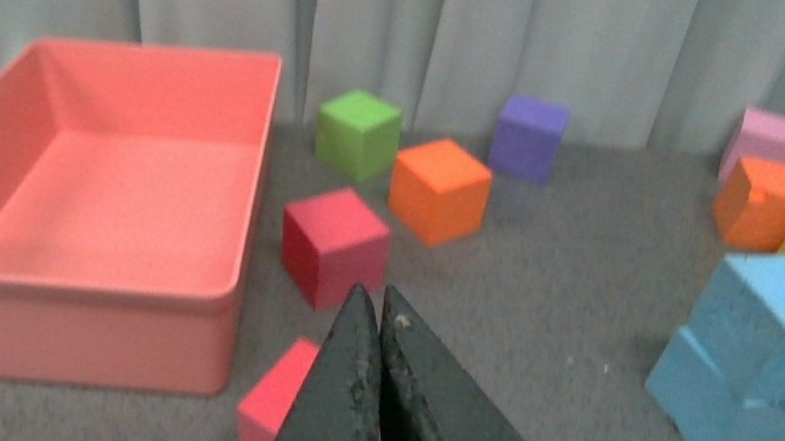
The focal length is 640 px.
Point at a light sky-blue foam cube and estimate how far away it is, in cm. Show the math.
Pixel: (754, 314)
Edges: (751, 256), (751, 398)
Size in pixels = 398 - 256 = 142 px
True size ≈ 8.1 cm
Distance from the camera = focal length × true size / size in pixels = 640 × 8.1 / 142 = 36.5 cm
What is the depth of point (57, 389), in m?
0.40
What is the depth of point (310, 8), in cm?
66.3
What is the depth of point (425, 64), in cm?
68.8
